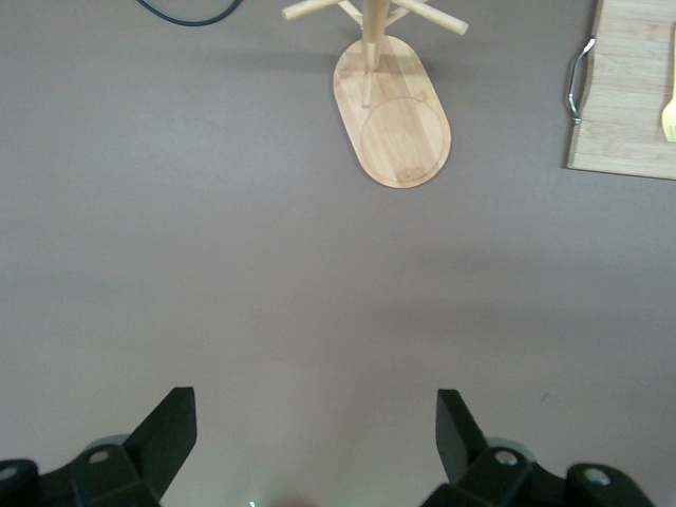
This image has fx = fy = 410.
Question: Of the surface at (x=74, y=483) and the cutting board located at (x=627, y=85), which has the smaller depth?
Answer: surface at (x=74, y=483)

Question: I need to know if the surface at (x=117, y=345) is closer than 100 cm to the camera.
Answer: yes

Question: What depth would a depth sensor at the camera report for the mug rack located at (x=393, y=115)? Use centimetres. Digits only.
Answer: 58.3

